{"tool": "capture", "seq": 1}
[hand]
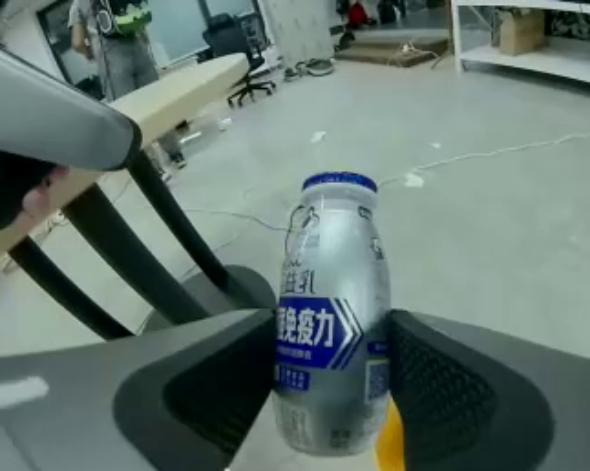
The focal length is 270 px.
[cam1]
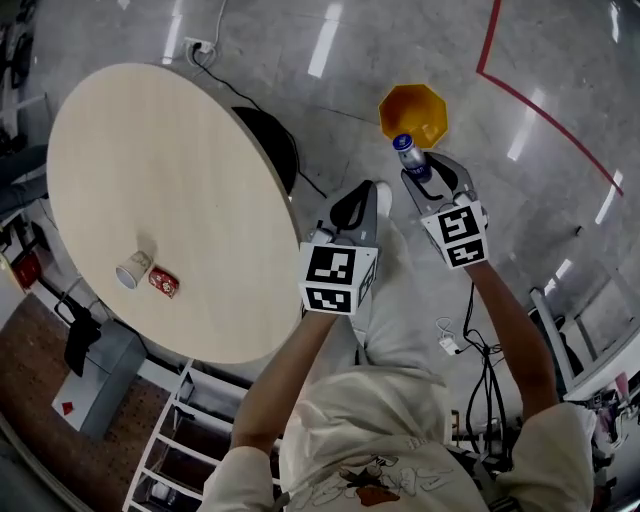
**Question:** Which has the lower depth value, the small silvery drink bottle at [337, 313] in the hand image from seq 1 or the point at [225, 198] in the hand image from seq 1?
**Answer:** the small silvery drink bottle at [337, 313] in the hand image from seq 1

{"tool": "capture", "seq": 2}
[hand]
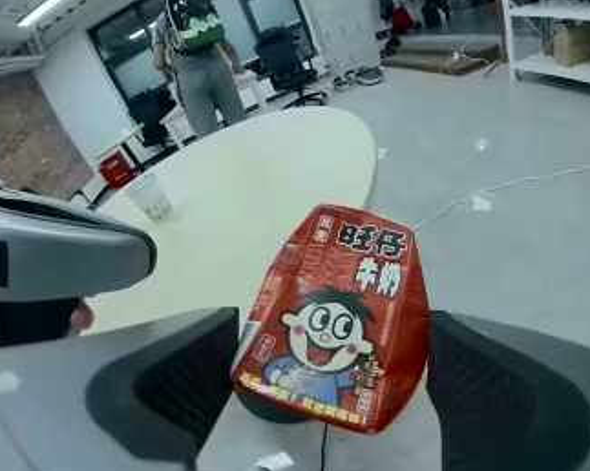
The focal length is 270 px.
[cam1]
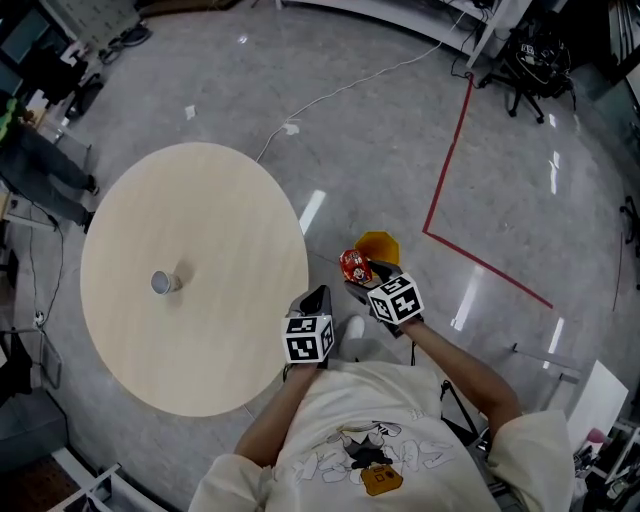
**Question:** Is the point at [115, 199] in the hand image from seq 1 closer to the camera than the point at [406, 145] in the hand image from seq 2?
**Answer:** nope

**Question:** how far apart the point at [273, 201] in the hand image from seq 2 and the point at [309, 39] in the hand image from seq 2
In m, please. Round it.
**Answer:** 5.4 m

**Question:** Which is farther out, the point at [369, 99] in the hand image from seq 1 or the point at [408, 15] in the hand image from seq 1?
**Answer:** the point at [408, 15] in the hand image from seq 1

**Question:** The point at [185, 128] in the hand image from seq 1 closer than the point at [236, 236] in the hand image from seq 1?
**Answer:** nope

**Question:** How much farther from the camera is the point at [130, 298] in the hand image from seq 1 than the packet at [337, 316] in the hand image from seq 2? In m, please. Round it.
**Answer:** 1.1 m

